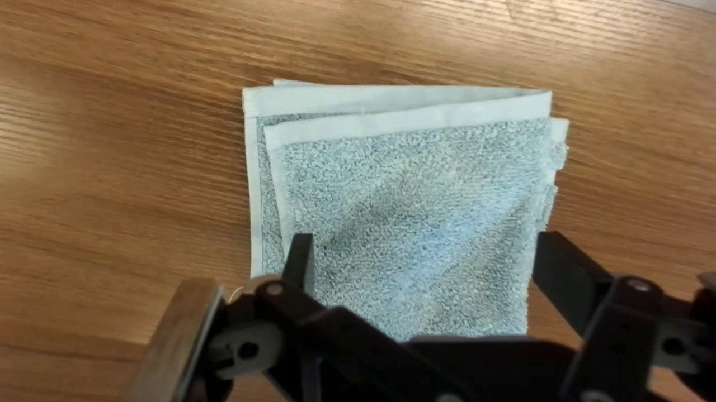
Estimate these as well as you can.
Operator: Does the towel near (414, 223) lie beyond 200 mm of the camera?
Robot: yes
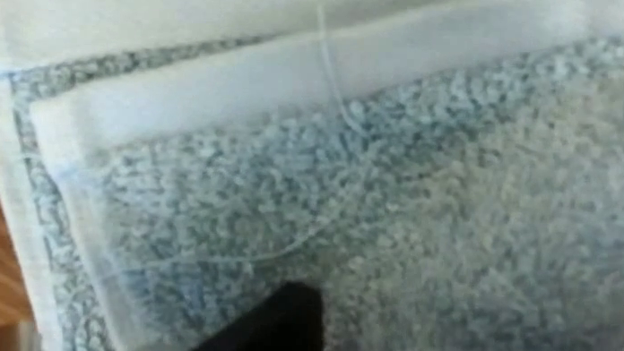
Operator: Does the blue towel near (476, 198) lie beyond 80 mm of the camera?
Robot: yes
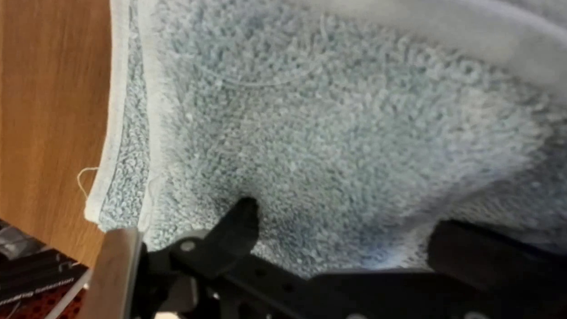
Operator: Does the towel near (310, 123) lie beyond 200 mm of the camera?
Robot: no
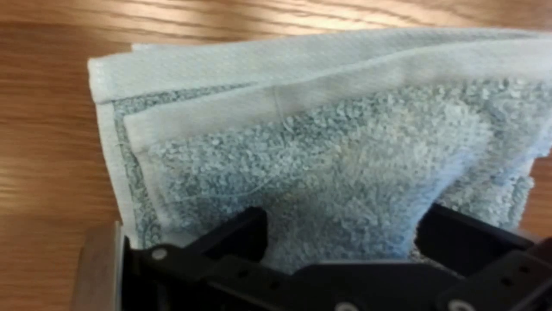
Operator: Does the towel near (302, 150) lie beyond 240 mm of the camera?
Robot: no
